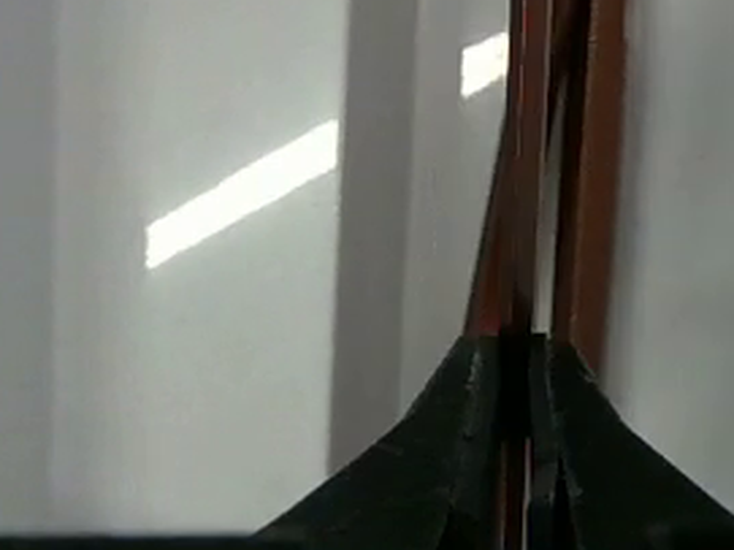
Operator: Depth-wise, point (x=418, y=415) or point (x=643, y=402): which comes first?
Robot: point (x=418, y=415)
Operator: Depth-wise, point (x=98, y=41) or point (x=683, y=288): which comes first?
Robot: point (x=683, y=288)
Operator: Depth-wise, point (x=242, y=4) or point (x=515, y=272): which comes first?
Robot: point (x=515, y=272)
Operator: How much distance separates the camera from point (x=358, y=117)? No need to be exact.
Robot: 202 millimetres
